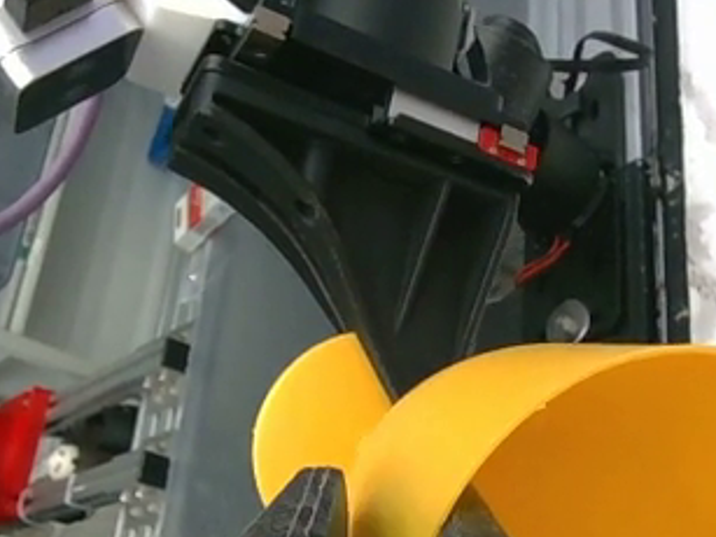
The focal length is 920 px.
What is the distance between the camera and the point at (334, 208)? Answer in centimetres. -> 27.4 centimeters
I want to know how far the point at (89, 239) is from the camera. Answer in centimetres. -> 256.6 centimeters
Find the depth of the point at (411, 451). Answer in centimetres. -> 14.2 centimeters
